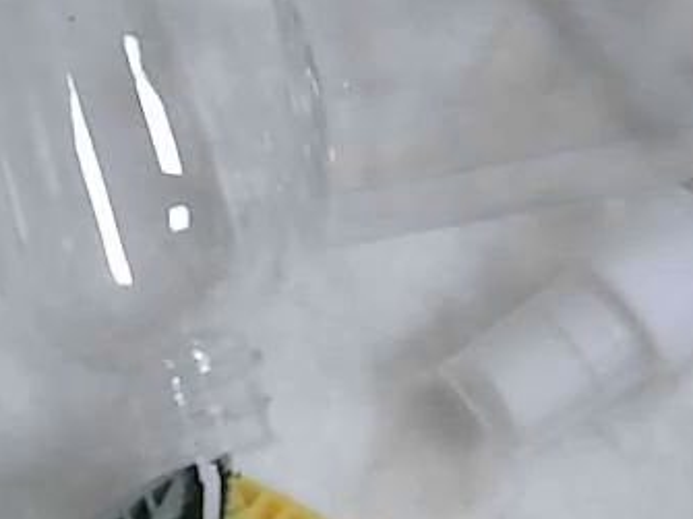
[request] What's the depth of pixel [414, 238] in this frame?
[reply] 15.0 cm
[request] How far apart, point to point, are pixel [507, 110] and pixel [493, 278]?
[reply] 2.7 cm
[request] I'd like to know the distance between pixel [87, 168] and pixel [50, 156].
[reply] 0.7 cm
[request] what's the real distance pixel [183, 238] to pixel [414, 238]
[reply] 3.7 cm
